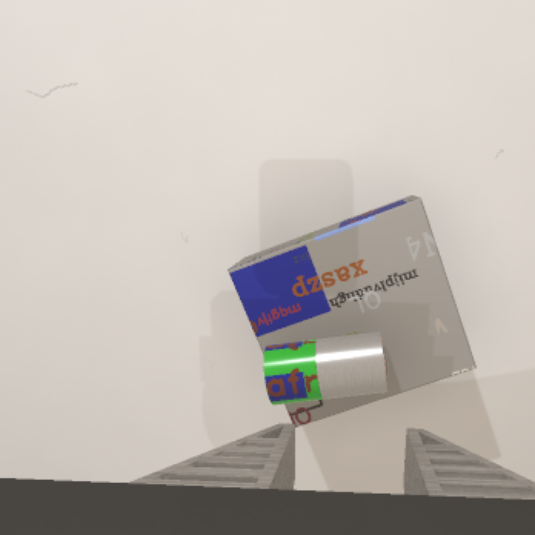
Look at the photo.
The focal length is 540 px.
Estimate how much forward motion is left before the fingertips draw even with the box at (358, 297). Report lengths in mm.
132 mm
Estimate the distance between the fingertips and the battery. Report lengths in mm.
109 mm
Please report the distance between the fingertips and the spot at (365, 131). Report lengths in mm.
187 mm
